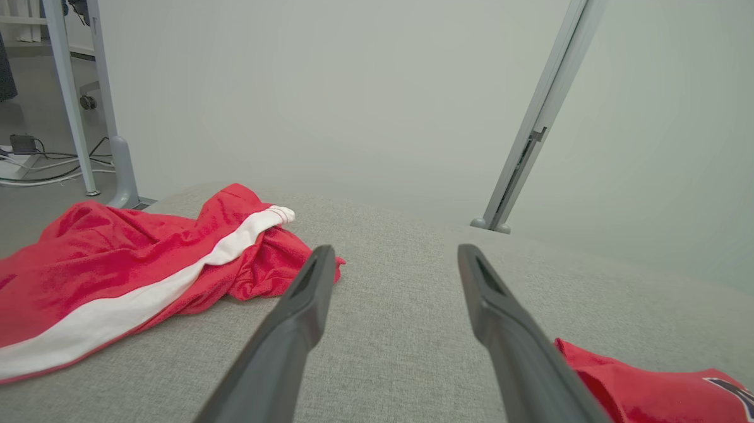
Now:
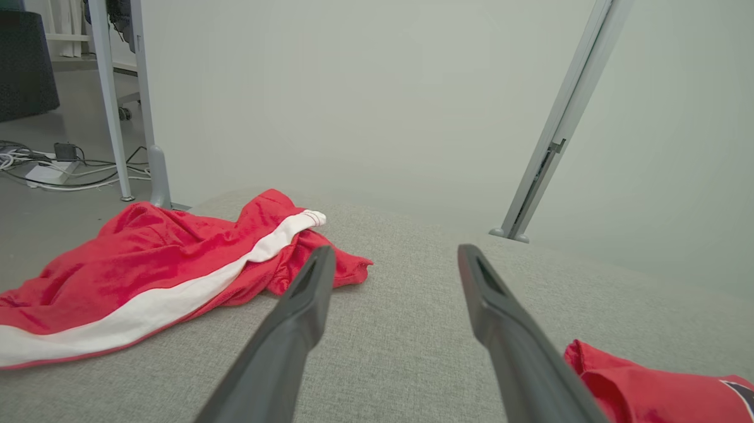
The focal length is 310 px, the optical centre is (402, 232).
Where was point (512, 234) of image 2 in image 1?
[493, 224]
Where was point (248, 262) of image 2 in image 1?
[206, 265]
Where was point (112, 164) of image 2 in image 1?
[74, 156]
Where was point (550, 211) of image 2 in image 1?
[532, 201]
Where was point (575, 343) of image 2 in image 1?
[557, 341]
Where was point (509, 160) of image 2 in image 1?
[491, 149]
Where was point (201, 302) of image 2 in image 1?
[153, 312]
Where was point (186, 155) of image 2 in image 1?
[152, 146]
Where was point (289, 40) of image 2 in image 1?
[258, 22]
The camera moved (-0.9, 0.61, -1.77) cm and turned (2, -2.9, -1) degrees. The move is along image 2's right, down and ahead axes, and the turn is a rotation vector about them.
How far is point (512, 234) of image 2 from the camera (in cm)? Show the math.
Match in image 1: (493, 224)
Lens distortion: small
With the camera's turn undone = (493, 224) rotated by (-2, 2.9, 1) degrees = (510, 237)
Disparity in y = 237 − 234 = 3 px, too small to triangulate
Depth ≈ 83.7 cm
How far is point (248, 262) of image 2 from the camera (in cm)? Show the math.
Match in image 1: (206, 265)
Lens distortion: small
With the camera's turn undone = (206, 265) rotated by (-2, 2.9, 1) degrees = (226, 272)
Disparity in x = 226 − 248 = -22 px
Pixels from centre = 226 − 402 = -176 px
Depth = (focal length × move right − pixels from centre × move ahead) / disparity = (310 × (-0.9) − (-176) × (-1.77)) / (-22) = (-279 − 311.52) / (-22) = -590.52 / (-22) = 26.8 cm
